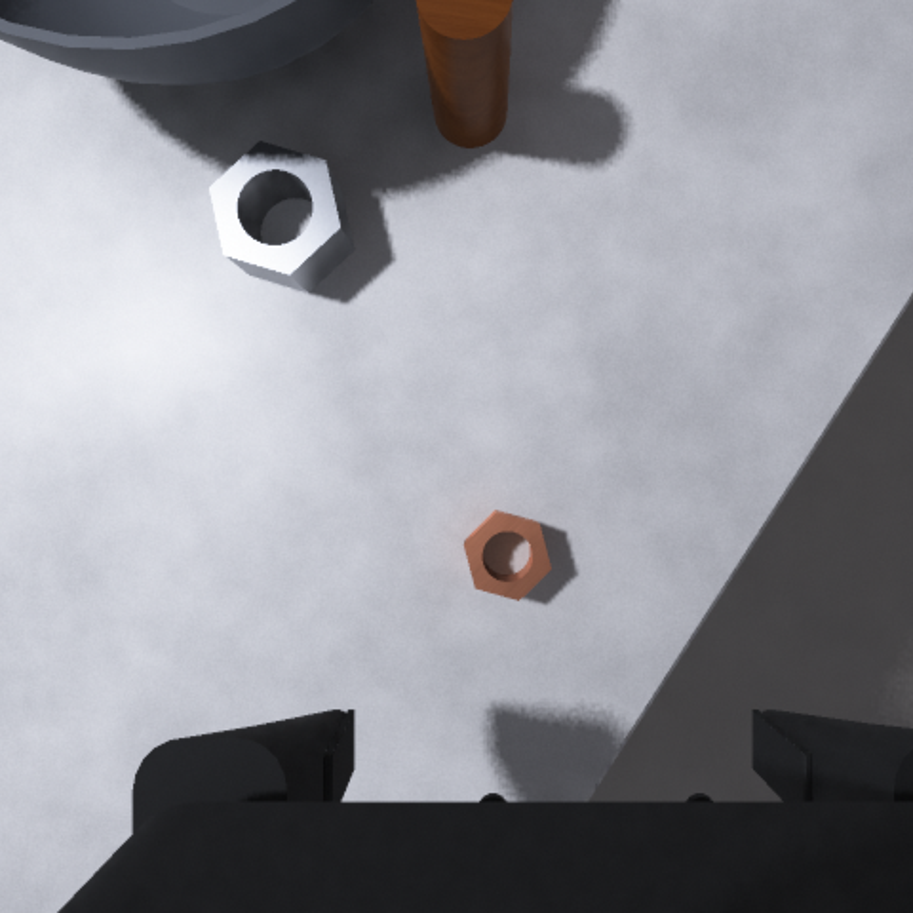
Operator check: the nut @ (x=261, y=194) left or right of TCP? Answer: left
Compute the x-y correction (gripper frame, no approach) needed to point the gripper at the nut @ (x=514, y=581). Measure in centimetres. Round it. Answer: left: 1 cm and up: 3 cm
lateral/vertical alignment correction for the point at (x=784, y=442)
Measure in centimetres. Round it. Answer: right: 9 cm and up: 8 cm
The cylinder @ (x=466, y=67): lateral and vertical shift needed to align the TCP? Measure in centimetres. Round it. Answer: left: 2 cm and up: 18 cm
If the hand keeps moving straight where it points, how far until the fingertips are level with the nut @ (x=261, y=194)? Measure in centimetres. Round it. Answer: ~5 cm
Side offset from my fingertips to the point at (x=284, y=699)? Measure in centimetres. Round it. Answer: left: 9 cm
alignment move for the point at (x=29, y=887)? Measure in centimetres. Round it. Answer: left: 18 cm and down: 8 cm
Would the hand remain short of the nut @ (x=514, y=581) following a 2.5 cm forward move along its axis? Reply YES or NO. Answer: YES
